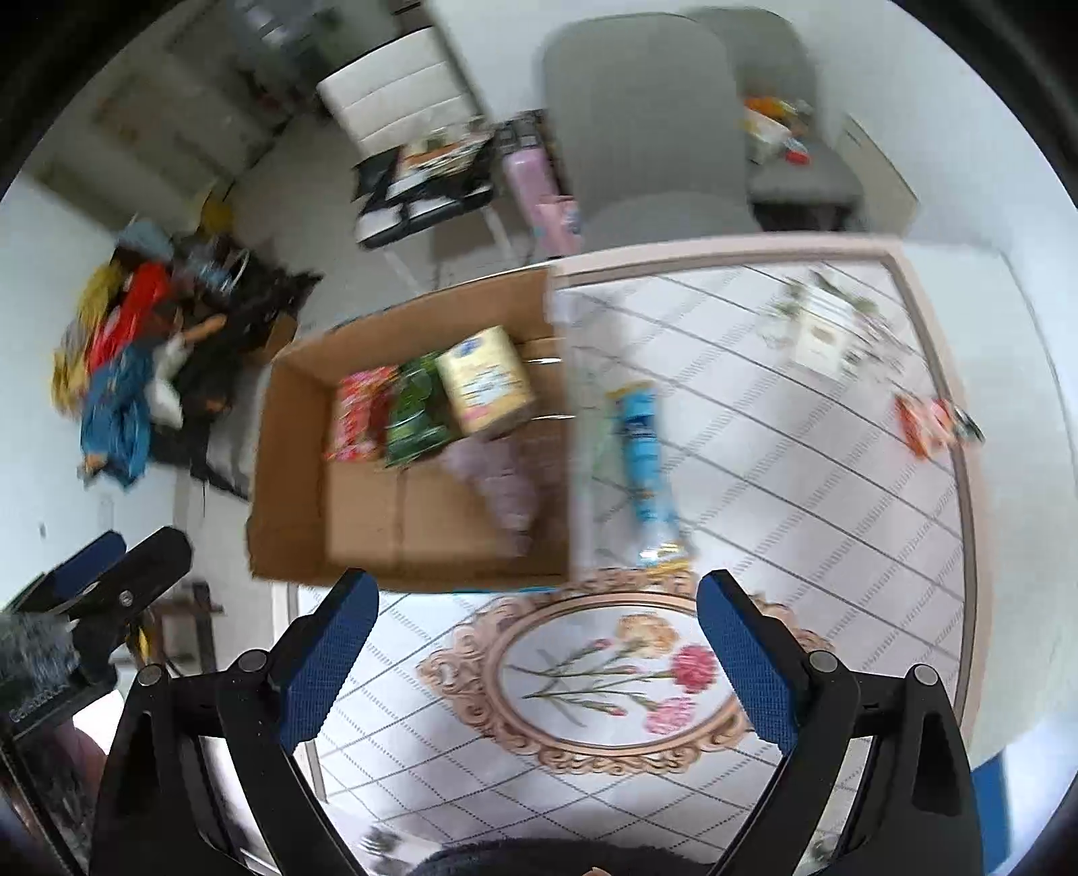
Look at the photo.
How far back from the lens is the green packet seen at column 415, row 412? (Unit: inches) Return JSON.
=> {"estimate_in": 15.2}
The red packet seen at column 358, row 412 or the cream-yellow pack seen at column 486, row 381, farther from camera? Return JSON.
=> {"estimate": "red packet"}
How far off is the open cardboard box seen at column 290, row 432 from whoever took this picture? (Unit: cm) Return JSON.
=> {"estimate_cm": 42.1}
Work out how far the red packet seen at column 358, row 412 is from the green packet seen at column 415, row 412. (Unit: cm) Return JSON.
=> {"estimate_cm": 9.3}
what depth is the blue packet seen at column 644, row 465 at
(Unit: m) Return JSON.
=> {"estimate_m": 0.352}
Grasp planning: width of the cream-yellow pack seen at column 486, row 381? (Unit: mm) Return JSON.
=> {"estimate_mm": 75}
